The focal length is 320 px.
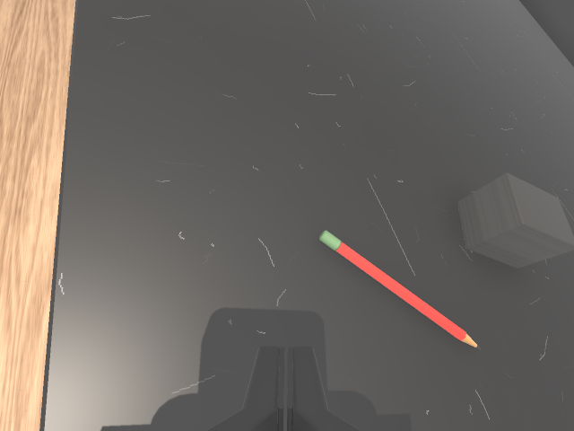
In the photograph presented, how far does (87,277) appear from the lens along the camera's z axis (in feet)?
0.54

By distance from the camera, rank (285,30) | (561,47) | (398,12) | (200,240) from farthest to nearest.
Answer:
(561,47), (398,12), (285,30), (200,240)

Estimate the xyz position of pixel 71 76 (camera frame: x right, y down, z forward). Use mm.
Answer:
(-145, -93, 214)

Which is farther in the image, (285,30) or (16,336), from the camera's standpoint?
(16,336)

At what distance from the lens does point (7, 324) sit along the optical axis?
752mm

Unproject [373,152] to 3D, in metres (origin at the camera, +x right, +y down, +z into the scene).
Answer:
(0.084, -0.061, 0.309)

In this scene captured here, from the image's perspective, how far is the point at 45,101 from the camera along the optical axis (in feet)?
3.43

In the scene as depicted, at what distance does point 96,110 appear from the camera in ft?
0.69

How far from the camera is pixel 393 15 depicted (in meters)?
0.49

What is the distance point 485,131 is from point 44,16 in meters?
1.54

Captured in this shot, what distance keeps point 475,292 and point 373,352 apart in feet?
0.42

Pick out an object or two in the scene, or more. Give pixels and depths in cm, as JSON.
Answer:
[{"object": "pencil", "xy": [395, 287], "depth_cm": 23.2}]

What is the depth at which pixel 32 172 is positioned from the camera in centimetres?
92.9

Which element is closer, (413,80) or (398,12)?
(413,80)

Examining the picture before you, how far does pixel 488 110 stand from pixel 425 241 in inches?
12.11

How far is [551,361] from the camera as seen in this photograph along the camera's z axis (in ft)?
0.90

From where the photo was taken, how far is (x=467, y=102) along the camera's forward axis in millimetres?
449

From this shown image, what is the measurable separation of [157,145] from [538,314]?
35.9 cm
